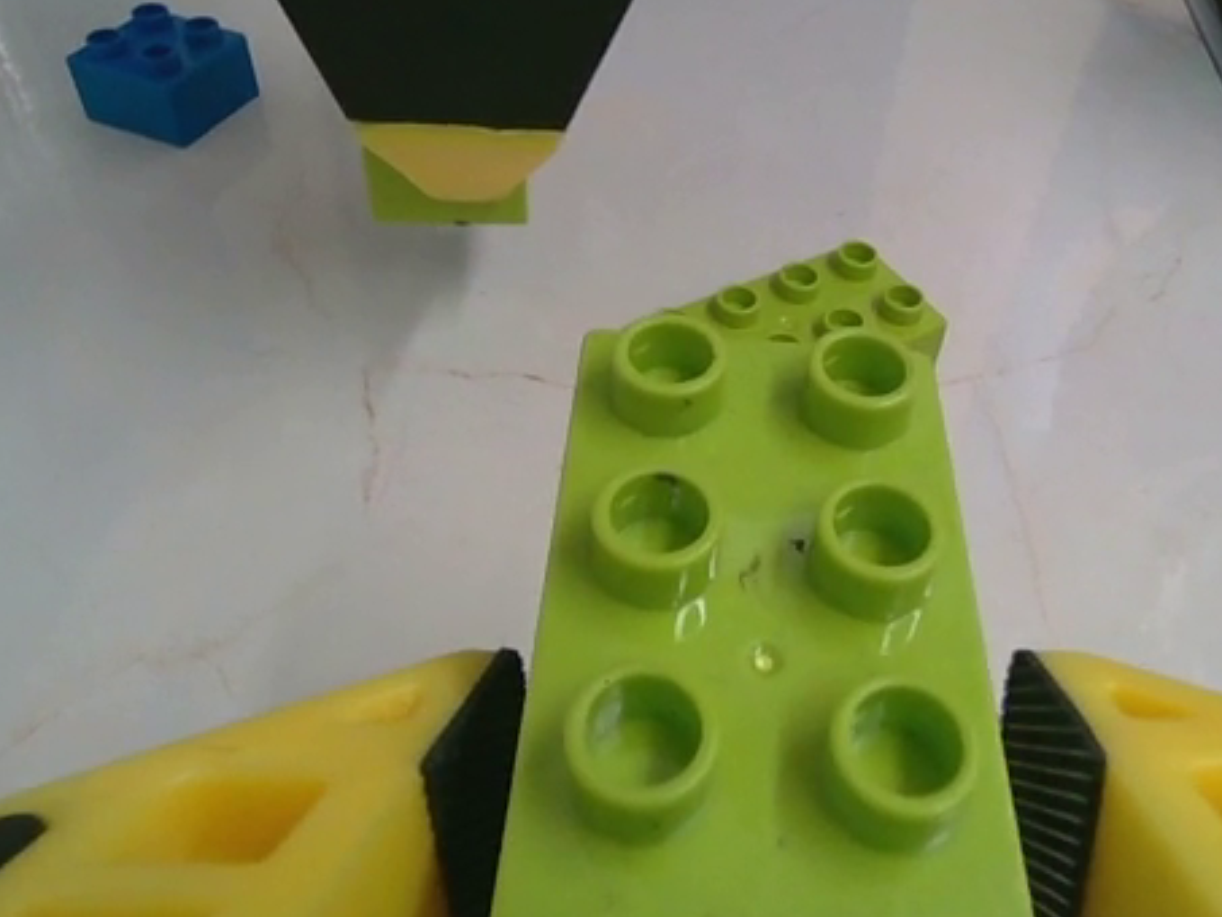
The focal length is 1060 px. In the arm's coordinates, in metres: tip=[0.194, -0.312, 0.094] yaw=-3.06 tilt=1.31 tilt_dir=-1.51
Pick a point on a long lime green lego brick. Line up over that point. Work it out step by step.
Long lime green lego brick: at (756, 610)
Going straight down, the gripper lands at: (769, 705)
Error right in the image ≈ -0.004 m
Error up in the image ≈ -0.007 m (measured parallel to the ground, though from here the point appears above the landing spot)
Image right, in the arm's axes = (cos(yaw), sin(yaw)) = (cos(-3.06), sin(-3.06)) = (-0.997, -0.082)
Image up, in the arm's axes = (-sin(yaw), cos(yaw)) = (0.082, -0.997)
Move = error right × image right + error up × image up = -0.004 × (-0.997, -0.082) + (-0.007) × (0.082, -0.997) = (0.003, 0.007) m
Target = tip + move = (0.194, -0.312) + (0.003, 0.007) = (0.197, -0.305) m
Distance to move = √(0.003² + 0.007²) = 0.008 m
Lined up before the move (within 0.02 m)? 0.008 < 0.02, so yes
